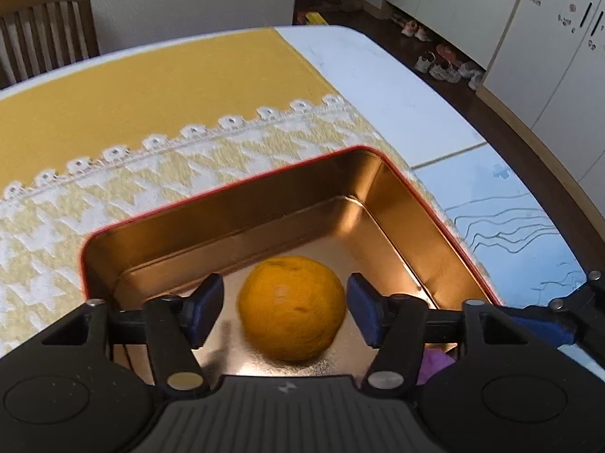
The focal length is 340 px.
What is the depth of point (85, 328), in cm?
8.0
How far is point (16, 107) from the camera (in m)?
0.293
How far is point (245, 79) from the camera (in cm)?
33.9
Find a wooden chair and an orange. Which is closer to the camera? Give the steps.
Wooden chair: pixel (34, 28), depth ≈ 68.4 cm
Orange: pixel (292, 307), depth ≈ 14.2 cm
Depths: 14.2 < 68.4
Closer: orange
